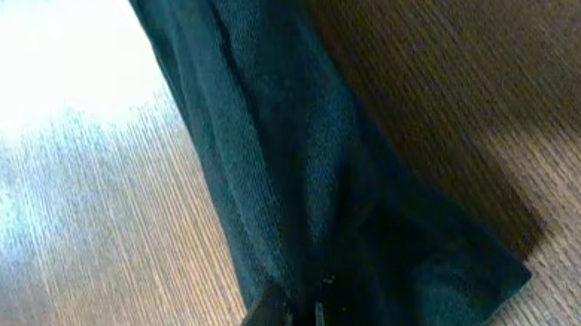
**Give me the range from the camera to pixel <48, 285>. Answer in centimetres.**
27.2 centimetres

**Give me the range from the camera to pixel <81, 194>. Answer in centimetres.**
26.7 centimetres

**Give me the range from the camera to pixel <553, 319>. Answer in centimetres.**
15.7 centimetres

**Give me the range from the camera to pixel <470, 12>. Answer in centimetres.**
17.7 centimetres

